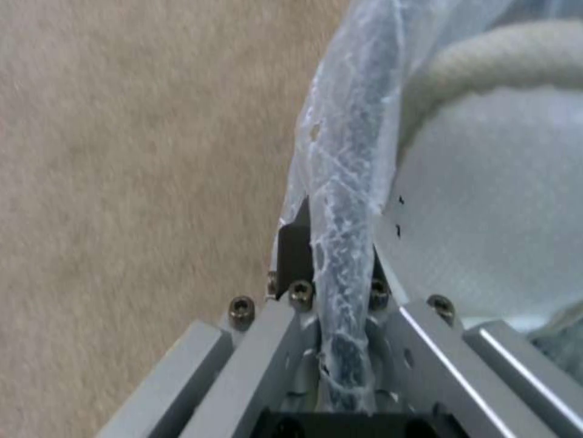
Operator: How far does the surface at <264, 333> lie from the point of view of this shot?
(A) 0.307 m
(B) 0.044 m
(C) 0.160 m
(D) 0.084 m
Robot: (D) 0.084 m
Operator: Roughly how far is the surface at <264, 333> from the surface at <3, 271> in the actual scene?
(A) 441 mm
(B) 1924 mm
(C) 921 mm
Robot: (A) 441 mm
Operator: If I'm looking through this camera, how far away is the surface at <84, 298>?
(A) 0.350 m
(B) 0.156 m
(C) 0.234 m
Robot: (A) 0.350 m
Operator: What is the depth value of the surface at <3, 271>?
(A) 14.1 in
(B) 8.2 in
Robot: (A) 14.1 in
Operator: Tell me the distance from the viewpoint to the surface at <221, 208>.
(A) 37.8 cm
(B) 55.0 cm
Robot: (A) 37.8 cm
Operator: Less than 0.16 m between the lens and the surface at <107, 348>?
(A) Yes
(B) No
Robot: (B) No
